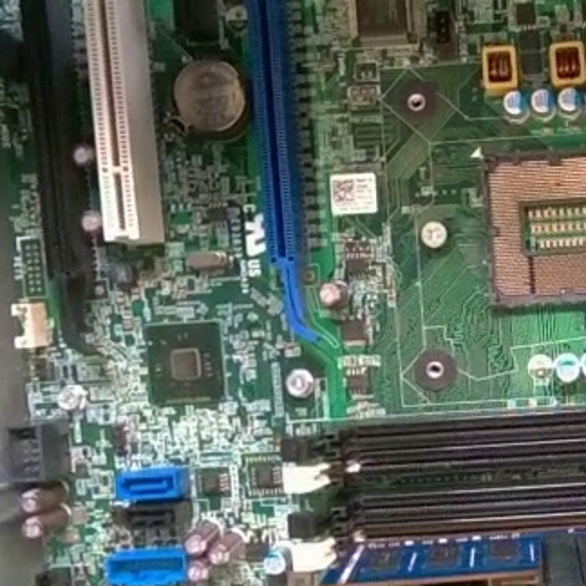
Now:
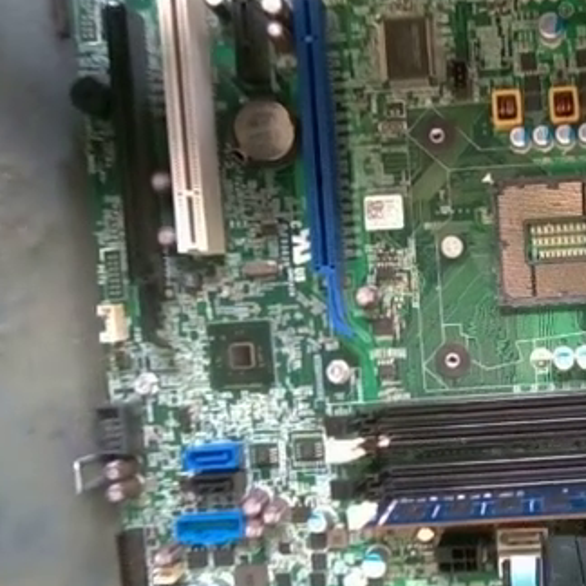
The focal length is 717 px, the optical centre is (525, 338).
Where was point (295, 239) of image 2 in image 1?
[249, 226]
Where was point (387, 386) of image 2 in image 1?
[358, 400]
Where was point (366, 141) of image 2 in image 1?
[332, 110]
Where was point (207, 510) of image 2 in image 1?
[145, 547]
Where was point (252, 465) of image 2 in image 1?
[199, 494]
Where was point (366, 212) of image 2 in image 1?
[332, 194]
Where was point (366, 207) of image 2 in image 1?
[332, 187]
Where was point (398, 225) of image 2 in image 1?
[371, 209]
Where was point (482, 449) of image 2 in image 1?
[470, 475]
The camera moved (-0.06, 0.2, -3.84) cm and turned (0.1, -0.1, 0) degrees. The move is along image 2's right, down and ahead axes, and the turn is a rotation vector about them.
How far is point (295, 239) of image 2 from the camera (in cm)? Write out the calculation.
Match in image 1: (249, 226)
Lens distortion: small
Without the rotation = (249, 226) rotated by (-0.1, 0.1, 0) degrees = (251, 227)
Shift in x = 251 - 295 = -44 px
Pixels from centre = 251 - 525 = -274 px
Depth = (focal length * move right - pixels from centre * move ahead) / shift = (717 * (-0.06) - (-274) * (-3.84)) / (-44) = (-43.02 - 1052.16) / (-44) = -1095.18 / (-44) = 24.9 cm
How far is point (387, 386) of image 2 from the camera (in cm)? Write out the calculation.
Match in image 1: (358, 400)
Lens distortion: small
Without the rotation = (358, 400) rotated by (-0.1, 0.1, 0) degrees = (359, 401)
Shift in x = 359 - 387 = -28 px
Pixels from centre = 359 - 525 = -166 px
Depth = (focal length * move right - pixels from centre * move ahead) / shift = (717 * (-0.06) - (-166) * (-3.84)) / (-28) = (-43.02 - 637.44) / (-28) = -680.46 / (-28) = 24.3 cm
